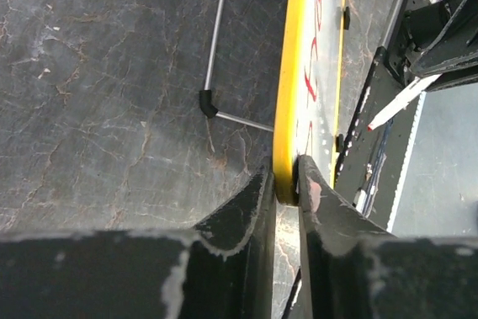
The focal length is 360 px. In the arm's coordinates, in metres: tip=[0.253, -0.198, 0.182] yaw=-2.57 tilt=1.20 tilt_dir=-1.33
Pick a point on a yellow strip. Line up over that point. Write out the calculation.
Yellow strip: at (284, 129)
Going straight down, the gripper lands at: (144, 178)
Gap right in the image ≈ -0.019 m (measured parallel to the ground, though from here the point appears right of the landing spot)
Gap up in the image ≈ 0.009 m
Image right, in the arm's axes = (cos(yaw), sin(yaw)) = (cos(-2.57), sin(-2.57)) = (-0.841, -0.541)
Image up, in the arm's axes = (-sin(yaw), cos(yaw)) = (0.541, -0.841)
Move = gap right × image right + gap up × image up = -0.019 × (-0.841, -0.541) + 0.009 × (0.541, -0.841) = (0.021, 0.003) m
Target = tip + move = (0.253, -0.198) + (0.021, 0.003) = (0.274, -0.195) m
Distance to move = √(0.021² + 0.003²) = 0.021 m
Lined up to begin with (within 0.02 m)? 0.021 ≥ 0.02, so no
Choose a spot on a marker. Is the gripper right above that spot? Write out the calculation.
Marker: at (420, 83)
Going straight down, the gripper lands at: (144, 178)
Gap right in the image ≈ 0.135 m
Gap up in the image ≈ 0.063 m
Image right, in the arm's axes = (cos(yaw), sin(yaw)) = (cos(-2.57), sin(-2.57)) = (-0.841, -0.541)
Image up, in the arm's axes = (-sin(yaw), cos(yaw)) = (0.541, -0.841)
Move = gap right × image right + gap up × image up = 0.135 × (-0.841, -0.541) + 0.063 × (0.541, -0.841) = (-0.079, -0.126) m
Target = tip + move = (0.253, -0.198) + (-0.079, -0.126) = (0.174, -0.324) m
Distance to move = √((-0.079)² + (-0.126)²) = 0.149 m
Lined up (within 0.02 m)? 0.149 ≥ 0.02, so no
